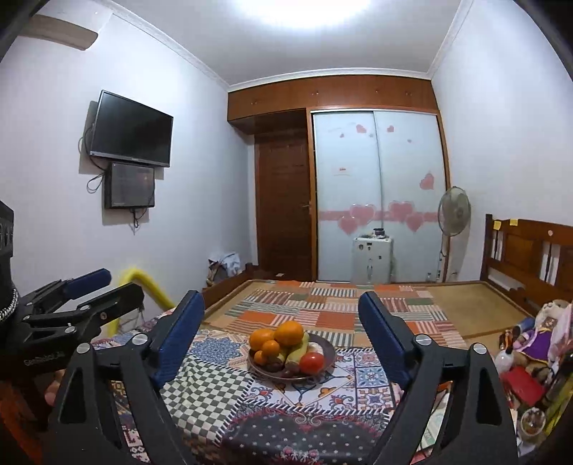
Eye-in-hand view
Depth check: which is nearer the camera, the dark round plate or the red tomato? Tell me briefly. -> The red tomato is closer.
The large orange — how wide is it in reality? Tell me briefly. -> Best guess: 6.2 cm.
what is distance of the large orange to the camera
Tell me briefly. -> Depth: 43.3 cm.
